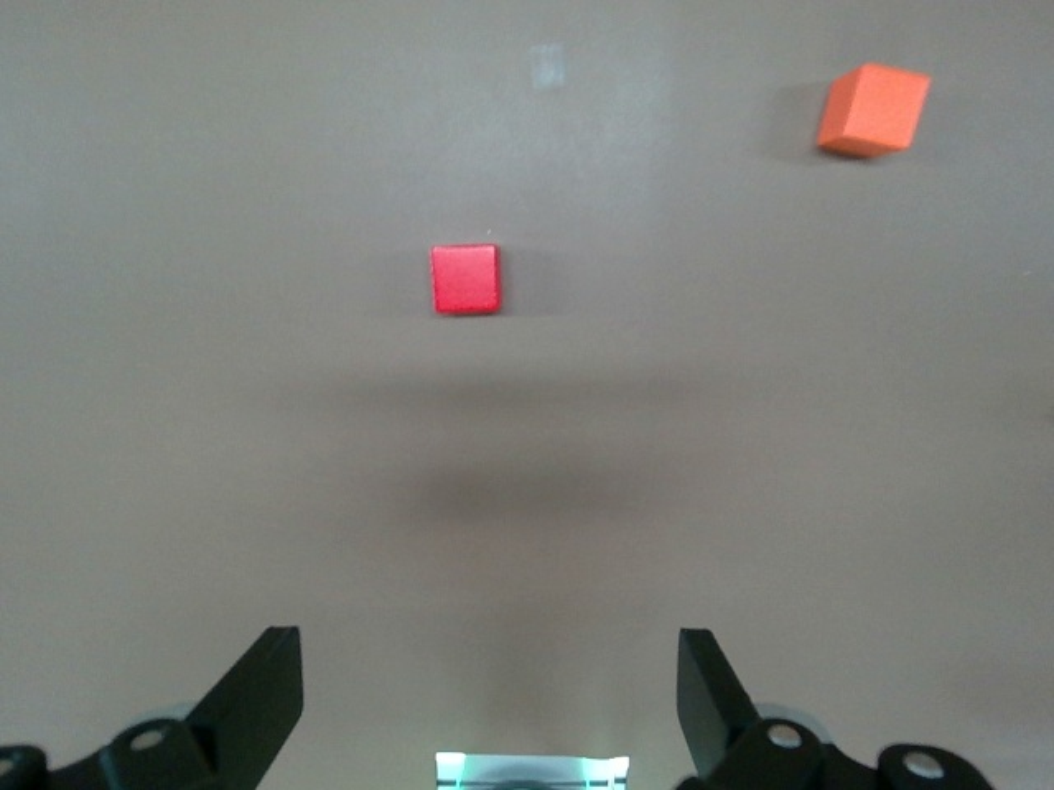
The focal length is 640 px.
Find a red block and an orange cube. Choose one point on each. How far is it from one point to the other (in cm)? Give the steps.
Red block: at (465, 277), depth ≈ 48.2 cm
Orange cube: at (873, 111), depth ≈ 45.3 cm
Gap in the image plane ≈ 31.6 cm
Depth gap = 48.2 - 45.3 = 2.9 cm
Distance = sqrt(gap in the image plane^2 + depth gap^2) = sqrt(31.6^2 + 2.9^2) = 31.7 cm
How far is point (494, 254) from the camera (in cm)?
47.7
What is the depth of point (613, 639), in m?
0.61
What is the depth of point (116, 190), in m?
0.50
